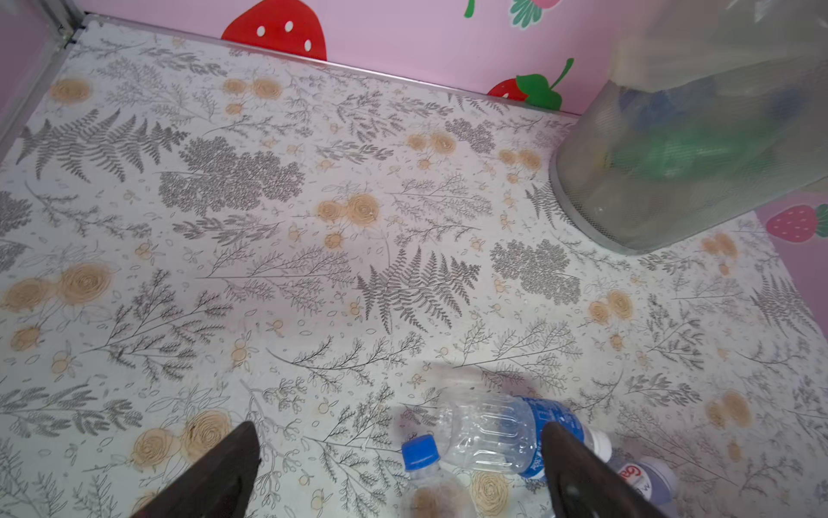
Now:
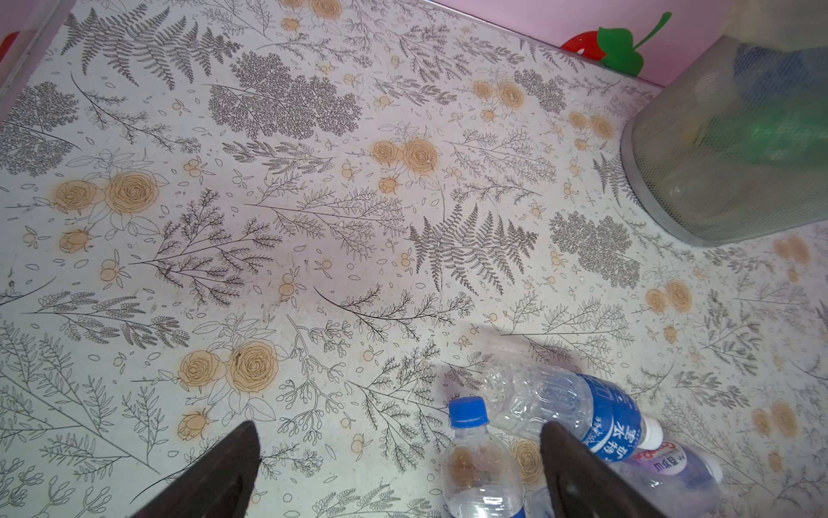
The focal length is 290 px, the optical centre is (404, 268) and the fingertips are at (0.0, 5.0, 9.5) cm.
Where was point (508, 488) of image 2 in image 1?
out of view
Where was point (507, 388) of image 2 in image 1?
[453, 424]
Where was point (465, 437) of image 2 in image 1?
[422, 477]
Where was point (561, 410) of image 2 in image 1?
[504, 439]
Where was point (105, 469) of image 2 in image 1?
out of view
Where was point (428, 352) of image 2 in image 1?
[383, 395]
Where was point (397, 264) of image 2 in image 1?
[347, 314]
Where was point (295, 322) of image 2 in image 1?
[248, 386]
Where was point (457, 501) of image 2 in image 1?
out of view
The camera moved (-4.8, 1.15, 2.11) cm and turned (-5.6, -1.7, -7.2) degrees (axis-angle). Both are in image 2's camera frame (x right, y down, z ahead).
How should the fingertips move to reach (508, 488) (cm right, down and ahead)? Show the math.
Match in image 1: out of view, so can't triangulate
Depth ≈ 20.4 cm
Right of the camera ≈ 7.4 cm
Down from the camera ≈ 14.5 cm
Offset = (right, down, depth) − fingertips = (7.4, 14.5, 20.4) − (0.0, 5.0, 9.5) = (7.4, 9.5, 10.9) cm
Between the fingers? no
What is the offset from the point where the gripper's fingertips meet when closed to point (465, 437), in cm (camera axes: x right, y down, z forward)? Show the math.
Match in image 1: (422, 477)
Lens distortion: small
With the camera's turn undone = (422, 477) rotated by (5.6, 1.7, 7.2) degrees = (406, 438)
Parallax in x = 406 − 465 = -59 px
Pixels from centre = 406 − 404 = 2 px
Depth = (focal length × move right − pixels from centre × move ahead) / parallax = (290 × (-4.8) − 2 × 2.11) / (-59) = (-1392 − 4.22) / (-59) = -1396.22 / (-59) = 23.7 cm
Right of the camera ≈ 5.0 cm
Down from the camera ≈ 12.9 cm
Offset = (right, down, depth) − fingertips = (5.0, 12.9, 23.7) − (0.0, 5.0, 9.5) = (5.0, 7.9, 14.2) cm
Between the fingers? no
